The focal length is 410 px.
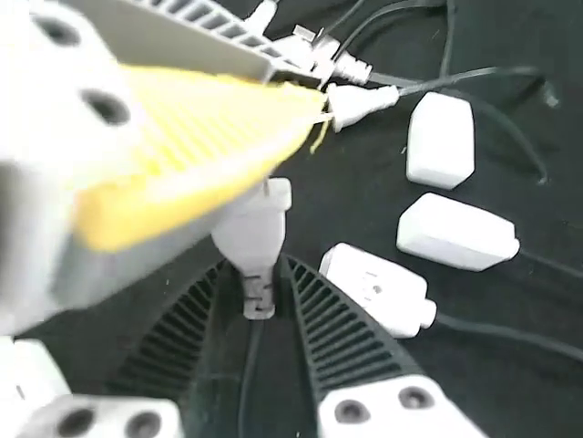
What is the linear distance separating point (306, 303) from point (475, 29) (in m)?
0.263

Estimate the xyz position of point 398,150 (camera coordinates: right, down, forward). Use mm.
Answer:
(65, -37, 240)

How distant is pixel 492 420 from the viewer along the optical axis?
19.8cm

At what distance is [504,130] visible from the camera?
0.847 ft

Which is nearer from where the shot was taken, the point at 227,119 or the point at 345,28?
the point at 227,119

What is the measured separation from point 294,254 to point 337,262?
0.026 metres

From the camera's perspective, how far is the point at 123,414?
0.223 feet

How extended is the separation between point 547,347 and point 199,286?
196mm

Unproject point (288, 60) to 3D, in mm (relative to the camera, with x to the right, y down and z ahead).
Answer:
(0, -34, 93)

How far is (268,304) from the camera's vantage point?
12.5 cm

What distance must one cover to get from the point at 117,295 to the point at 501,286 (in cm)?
19.5

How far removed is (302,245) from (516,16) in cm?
23.7

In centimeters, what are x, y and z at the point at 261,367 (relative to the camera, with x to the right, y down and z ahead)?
(-1.1, 6.9, 18.7)

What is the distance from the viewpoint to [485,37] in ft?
0.928

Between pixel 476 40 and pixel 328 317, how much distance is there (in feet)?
0.850

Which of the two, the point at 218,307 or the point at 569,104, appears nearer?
the point at 218,307

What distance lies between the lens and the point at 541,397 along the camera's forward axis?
0.676 ft

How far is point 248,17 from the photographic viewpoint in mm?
252

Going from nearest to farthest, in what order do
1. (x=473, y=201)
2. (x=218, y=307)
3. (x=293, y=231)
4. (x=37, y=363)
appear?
(x=218, y=307)
(x=37, y=363)
(x=293, y=231)
(x=473, y=201)

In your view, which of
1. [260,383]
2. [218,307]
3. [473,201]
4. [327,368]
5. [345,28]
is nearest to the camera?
[327,368]

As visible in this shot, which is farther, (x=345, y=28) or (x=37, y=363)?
(x=345, y=28)

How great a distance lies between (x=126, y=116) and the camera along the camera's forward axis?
3.8 cm

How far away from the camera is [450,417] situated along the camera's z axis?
0.226 feet
